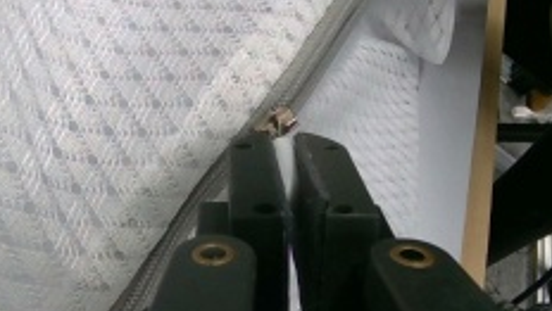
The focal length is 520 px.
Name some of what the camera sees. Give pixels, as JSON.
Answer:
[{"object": "small metal slider", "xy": [279, 122]}]

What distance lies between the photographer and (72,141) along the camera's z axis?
14.2 centimetres

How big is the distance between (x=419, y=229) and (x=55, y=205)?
5.41 inches

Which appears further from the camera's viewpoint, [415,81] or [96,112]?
[415,81]

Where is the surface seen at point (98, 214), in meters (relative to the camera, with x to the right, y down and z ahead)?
(-0.048, 0.016, 0.135)

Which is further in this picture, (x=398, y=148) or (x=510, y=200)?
(x=510, y=200)

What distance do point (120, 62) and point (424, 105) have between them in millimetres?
147

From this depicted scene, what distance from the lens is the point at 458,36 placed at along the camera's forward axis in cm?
30.1

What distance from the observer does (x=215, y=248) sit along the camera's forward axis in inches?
3.08

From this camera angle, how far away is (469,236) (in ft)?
0.74

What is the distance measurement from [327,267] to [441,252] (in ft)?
0.06

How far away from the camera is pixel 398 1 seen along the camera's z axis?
0.22m

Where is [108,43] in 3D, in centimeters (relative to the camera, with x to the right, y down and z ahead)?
(-5.3, -3.5, 16.3)

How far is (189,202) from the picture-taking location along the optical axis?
0.502 ft

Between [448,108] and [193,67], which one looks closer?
[193,67]

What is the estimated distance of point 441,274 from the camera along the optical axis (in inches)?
2.81

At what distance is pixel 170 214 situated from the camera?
147 mm

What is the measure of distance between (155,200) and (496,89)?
226 mm
